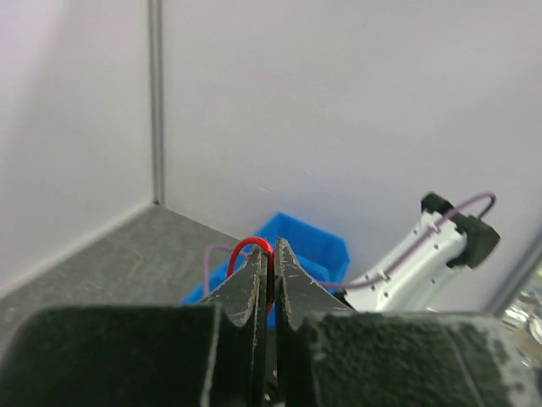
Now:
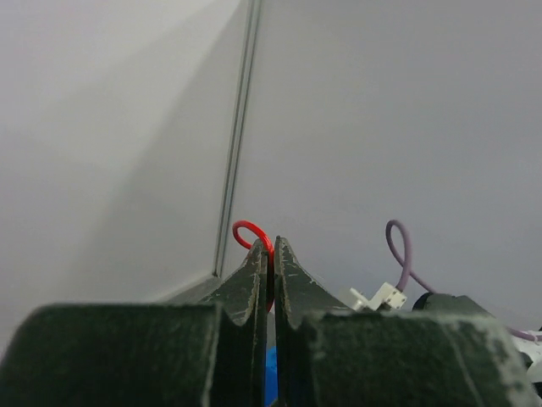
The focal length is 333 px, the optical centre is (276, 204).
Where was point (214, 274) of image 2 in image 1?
[156, 202]
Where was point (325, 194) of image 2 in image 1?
[262, 100]
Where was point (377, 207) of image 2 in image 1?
[316, 108]
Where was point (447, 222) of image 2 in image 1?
[385, 117]
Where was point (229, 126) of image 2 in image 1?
[144, 30]
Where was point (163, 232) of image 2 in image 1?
[88, 160]
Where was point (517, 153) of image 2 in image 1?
[451, 35]
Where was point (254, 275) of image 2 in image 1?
on the gripper
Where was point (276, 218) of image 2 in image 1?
[213, 133]
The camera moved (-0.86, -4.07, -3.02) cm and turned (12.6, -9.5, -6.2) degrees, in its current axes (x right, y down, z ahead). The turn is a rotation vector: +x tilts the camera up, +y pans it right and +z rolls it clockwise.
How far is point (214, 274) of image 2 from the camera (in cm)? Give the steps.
Same point in image 1: (156, 202)
Lens distortion: small
Corrected for the turn = (156, 202) rotated by (-12.6, 9.5, 6.2) degrees = (211, 265)
Shift in y = 265 − 274 = -9 px, too small to triangulate
Estimated depth ≈ 118.3 cm
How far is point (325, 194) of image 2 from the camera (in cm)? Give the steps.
Same point in image 1: (262, 100)
Lens distortion: small
Corrected for the turn = (262, 100) rotated by (-12.6, 9.5, 6.2) degrees = (324, 178)
Shift in y = 178 − 194 = -16 px
Pixels from centre = 178 − 204 = -26 px
Depth = (focal length × move down − pixels from centre × move ahead) ÷ shift = (333 × (-4.07) − (-26) × (-3.02)) ÷ (-16) = (-1355.31 − 78.52) ÷ (-16) = -1433.83 ÷ (-16) = 89.6 cm
